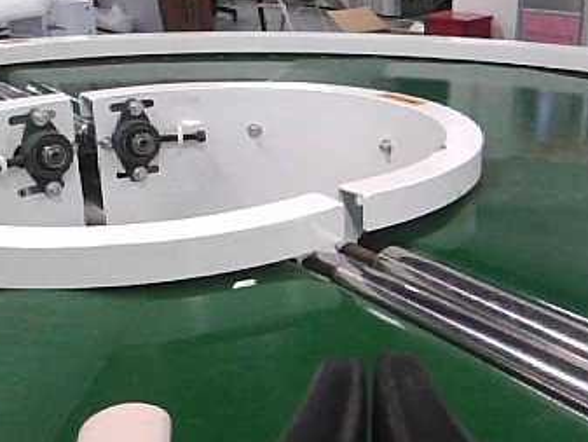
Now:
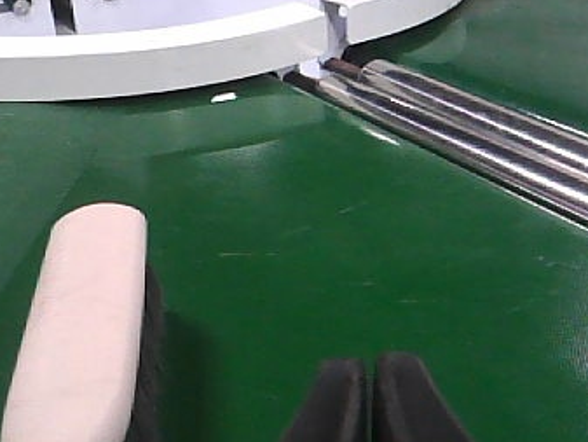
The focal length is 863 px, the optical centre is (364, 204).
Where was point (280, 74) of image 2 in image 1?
[299, 260]
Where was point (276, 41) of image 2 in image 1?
[296, 229]
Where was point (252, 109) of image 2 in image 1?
[270, 294]
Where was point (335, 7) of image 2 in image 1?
[353, 197]
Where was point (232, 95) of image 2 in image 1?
[253, 281]
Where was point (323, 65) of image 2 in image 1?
[340, 250]
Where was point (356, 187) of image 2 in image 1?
hidden
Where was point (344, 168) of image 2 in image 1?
[361, 358]
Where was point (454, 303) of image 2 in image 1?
out of view
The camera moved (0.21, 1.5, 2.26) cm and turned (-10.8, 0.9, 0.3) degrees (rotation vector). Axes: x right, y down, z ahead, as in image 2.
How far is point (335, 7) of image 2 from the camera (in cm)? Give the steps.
In image 1: (353, 197)
Lens distortion: small
With the camera's turn undone = (353, 197) rotated by (10.8, -0.9, -0.3) degrees = (339, 32)
Disparity in y = 32 − 7 = 25 px
Pixels from centre = 32 − 204 = -172 px
Depth = (focal length × move down − pixels from centre × move ahead) / disparity = (863 × 1.5 − (-172) × 2.26) / 25 = (1294.5 − (-388.72)) / 25 = 1683.22 / 25 = 67.3 cm
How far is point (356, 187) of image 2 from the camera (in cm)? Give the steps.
In image 1: hidden, so can't triangulate
Estimated depth ≈ 49.0 cm
